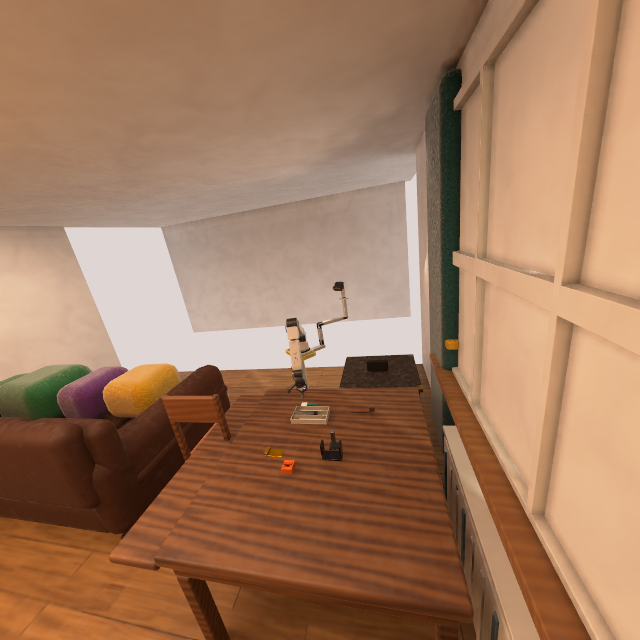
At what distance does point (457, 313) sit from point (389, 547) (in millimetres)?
1314

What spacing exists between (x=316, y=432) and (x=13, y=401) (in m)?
2.965

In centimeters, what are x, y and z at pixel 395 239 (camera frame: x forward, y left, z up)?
(519.6, -149.2, 159.0)

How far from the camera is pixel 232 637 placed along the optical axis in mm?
1369

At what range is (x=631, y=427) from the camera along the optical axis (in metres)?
0.535

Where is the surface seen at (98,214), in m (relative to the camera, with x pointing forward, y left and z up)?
(3.708, 3.123, 1.488)

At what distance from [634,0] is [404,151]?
109.30 inches

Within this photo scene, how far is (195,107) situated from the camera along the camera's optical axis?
4.617ft

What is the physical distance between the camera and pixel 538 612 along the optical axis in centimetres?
69.6

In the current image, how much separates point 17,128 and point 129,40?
3.205 ft

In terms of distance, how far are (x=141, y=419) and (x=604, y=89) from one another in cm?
269.8

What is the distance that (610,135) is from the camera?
1.747ft

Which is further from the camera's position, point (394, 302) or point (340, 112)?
point (394, 302)

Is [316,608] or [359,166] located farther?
[359,166]

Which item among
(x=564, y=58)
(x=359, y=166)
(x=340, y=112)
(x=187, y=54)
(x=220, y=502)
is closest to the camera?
(x=564, y=58)

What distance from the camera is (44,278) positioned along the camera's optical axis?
389.2 cm

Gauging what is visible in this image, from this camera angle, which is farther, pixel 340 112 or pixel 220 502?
pixel 340 112

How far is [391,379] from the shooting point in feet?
8.508

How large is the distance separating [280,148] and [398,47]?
126.2 cm

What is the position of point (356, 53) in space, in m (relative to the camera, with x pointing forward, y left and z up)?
(1.176, -0.163, 1.192)

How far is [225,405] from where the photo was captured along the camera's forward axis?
2818 mm

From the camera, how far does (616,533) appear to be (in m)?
0.593

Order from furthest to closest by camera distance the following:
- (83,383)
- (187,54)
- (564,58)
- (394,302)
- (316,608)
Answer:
1. (394,302)
2. (83,383)
3. (316,608)
4. (187,54)
5. (564,58)
